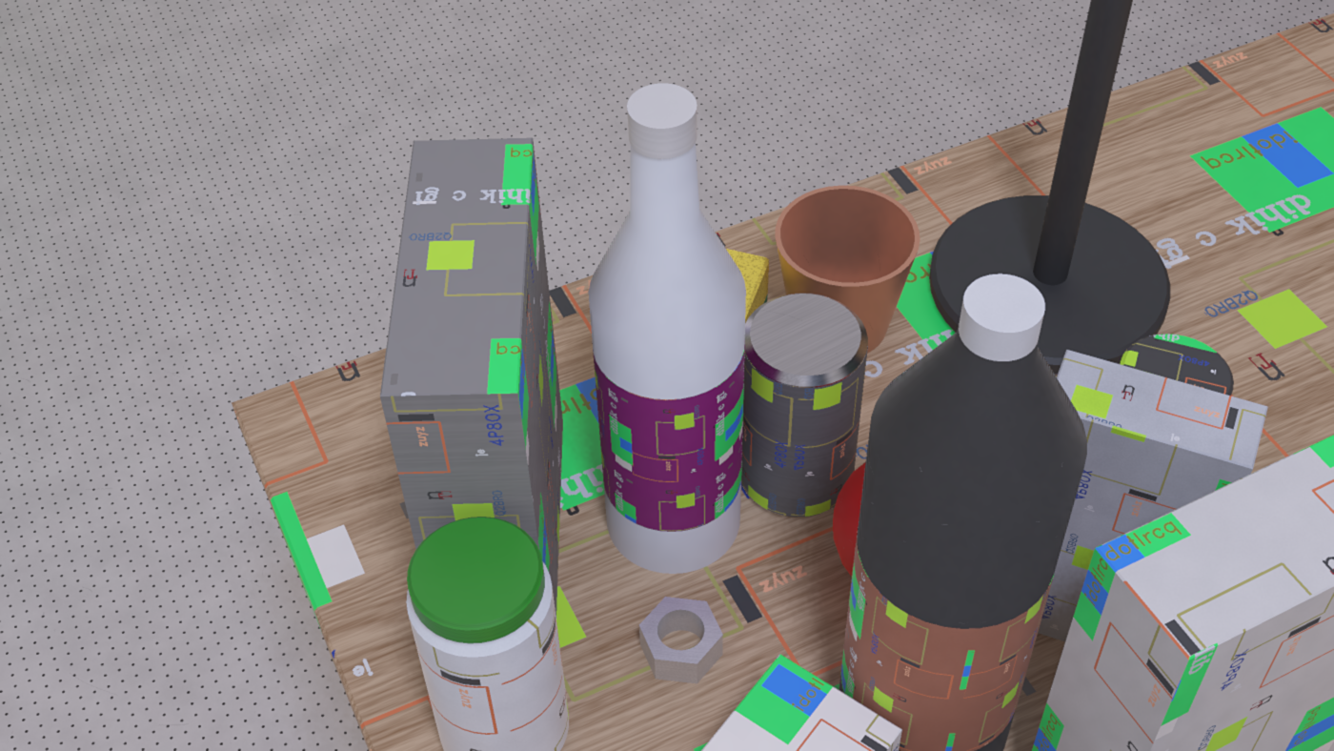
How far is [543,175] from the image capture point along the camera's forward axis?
2.128m

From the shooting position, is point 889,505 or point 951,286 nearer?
point 889,505

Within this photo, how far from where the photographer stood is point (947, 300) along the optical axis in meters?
1.018

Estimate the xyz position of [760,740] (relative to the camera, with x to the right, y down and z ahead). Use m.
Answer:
(0.044, 0.170, 0.764)

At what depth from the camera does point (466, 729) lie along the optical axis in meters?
0.781

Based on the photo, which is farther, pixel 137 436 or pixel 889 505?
pixel 137 436

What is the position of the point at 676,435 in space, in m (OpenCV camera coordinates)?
(0.004, 0.030, 0.813)

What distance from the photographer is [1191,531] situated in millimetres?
665

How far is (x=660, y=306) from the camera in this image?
756 mm

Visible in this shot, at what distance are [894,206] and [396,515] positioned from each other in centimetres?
34.6

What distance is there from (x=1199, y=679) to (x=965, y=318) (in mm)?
177

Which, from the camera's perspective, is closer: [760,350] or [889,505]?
[889,505]

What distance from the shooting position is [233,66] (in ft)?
7.508

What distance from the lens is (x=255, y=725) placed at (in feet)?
5.290

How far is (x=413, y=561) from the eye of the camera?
737 millimetres

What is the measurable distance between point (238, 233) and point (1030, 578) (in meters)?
1.573

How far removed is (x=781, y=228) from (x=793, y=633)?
246 millimetres

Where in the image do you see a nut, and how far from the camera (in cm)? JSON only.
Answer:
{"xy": [678, 619], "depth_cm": 87.4}
